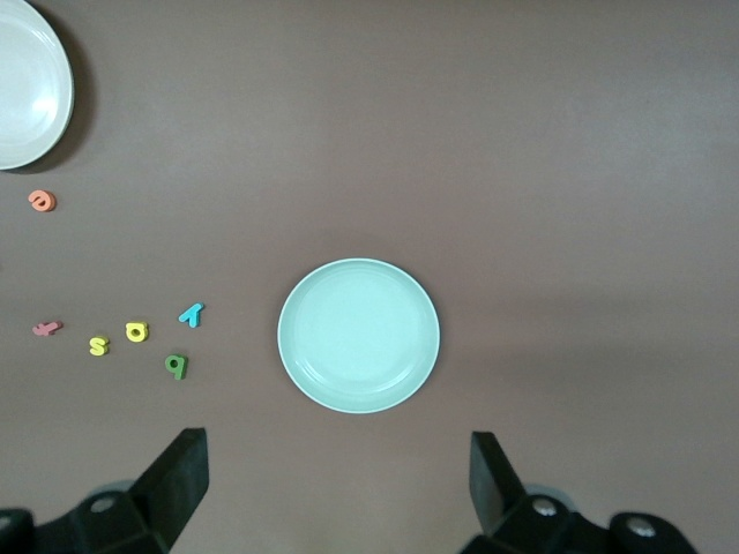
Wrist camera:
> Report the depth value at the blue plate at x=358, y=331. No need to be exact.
566 mm
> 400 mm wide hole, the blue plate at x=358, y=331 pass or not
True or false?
true
